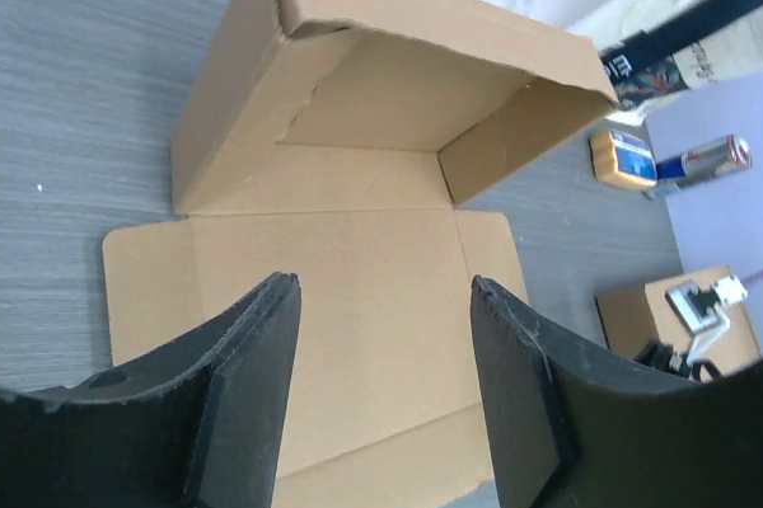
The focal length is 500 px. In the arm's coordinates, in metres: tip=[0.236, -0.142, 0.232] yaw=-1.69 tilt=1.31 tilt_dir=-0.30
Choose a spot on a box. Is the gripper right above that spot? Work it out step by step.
Box: pixel (364, 95)
Where the gripper would land: (193, 356)
Error right in the picture: about 0.072 m
Error up in the picture: about 0.179 m
Picture right, in the arm's axes = (cos(yaw), sin(yaw)) = (cos(-1.69), sin(-1.69)) = (-0.119, -0.993)
Picture up, in the arm's axes = (-sin(yaw), cos(yaw)) = (0.993, -0.119)
Move = error right * picture right + error up * picture up = 0.072 * (-0.119, -0.993) + 0.179 * (0.993, -0.119) = (0.169, -0.093) m
Target = tip + move = (0.236, -0.142) + (0.169, -0.093) = (0.405, -0.235) m
Length of the move = sqrt(0.169^2 + (-0.093)^2) = 0.193 m
Lined up (within 0.02 m)? 0.193 >= 0.02, so no
